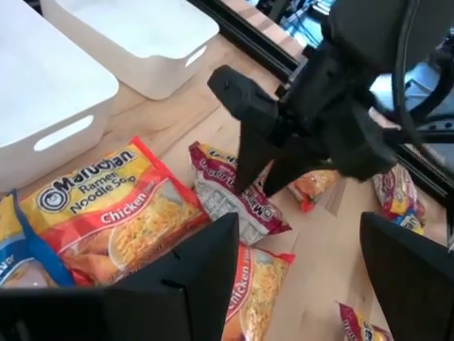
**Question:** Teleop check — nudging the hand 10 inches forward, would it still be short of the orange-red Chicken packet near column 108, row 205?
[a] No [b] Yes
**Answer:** [a]

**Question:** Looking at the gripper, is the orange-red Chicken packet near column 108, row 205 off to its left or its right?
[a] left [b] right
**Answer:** [a]

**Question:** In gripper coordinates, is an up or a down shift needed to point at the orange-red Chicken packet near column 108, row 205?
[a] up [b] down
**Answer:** [b]

